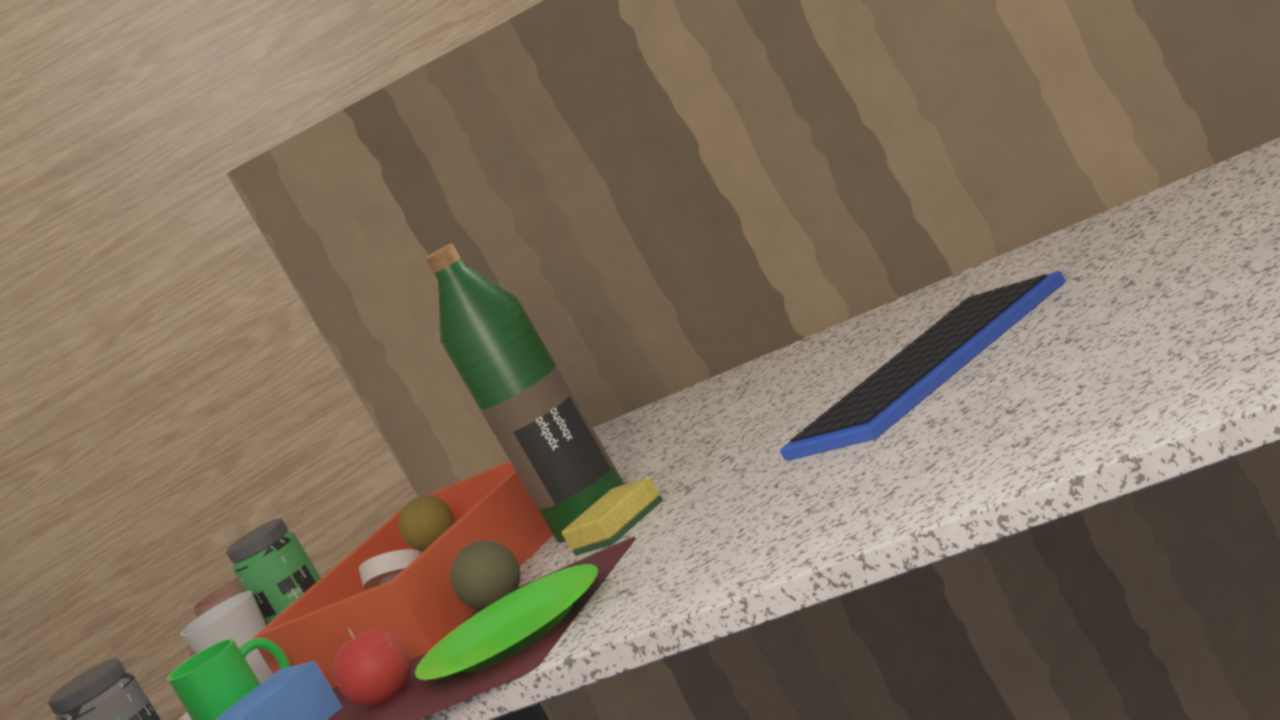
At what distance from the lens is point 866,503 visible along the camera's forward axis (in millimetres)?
2255

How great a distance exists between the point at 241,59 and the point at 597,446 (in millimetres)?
2437

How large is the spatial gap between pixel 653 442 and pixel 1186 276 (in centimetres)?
73.9

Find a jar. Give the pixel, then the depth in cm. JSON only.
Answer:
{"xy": [103, 696], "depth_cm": 250.7}

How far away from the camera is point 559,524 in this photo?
2.712 m

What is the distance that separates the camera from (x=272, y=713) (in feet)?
8.256

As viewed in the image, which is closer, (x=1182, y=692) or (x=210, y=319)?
(x=1182, y=692)

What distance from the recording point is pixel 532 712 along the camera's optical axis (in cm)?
480.5

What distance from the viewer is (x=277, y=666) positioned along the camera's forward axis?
268.5 centimetres

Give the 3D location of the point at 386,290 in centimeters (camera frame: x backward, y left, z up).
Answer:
(-325.7, 30.1, 8.3)

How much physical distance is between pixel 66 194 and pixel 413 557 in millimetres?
2341

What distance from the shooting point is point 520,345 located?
2678 mm

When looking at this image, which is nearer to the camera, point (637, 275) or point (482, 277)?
point (482, 277)

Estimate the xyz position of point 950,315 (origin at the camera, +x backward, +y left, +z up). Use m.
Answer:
(-2.662, -0.301, 0.043)

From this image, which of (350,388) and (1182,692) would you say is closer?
(1182,692)

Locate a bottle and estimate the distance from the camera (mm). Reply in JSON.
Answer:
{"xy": [521, 393], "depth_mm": 2677}

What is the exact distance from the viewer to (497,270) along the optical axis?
125.03 inches

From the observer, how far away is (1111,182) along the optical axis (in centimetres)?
280.1

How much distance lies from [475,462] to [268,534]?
1.631 ft
